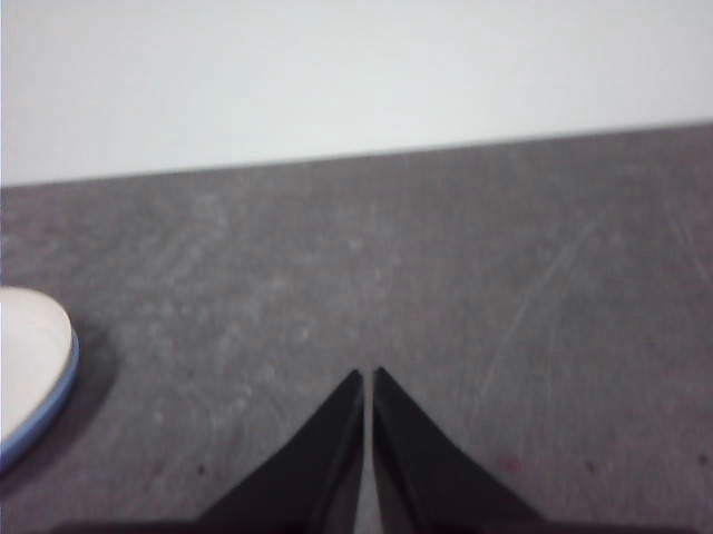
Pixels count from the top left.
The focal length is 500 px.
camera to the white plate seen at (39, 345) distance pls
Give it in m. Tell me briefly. 0.346 m.
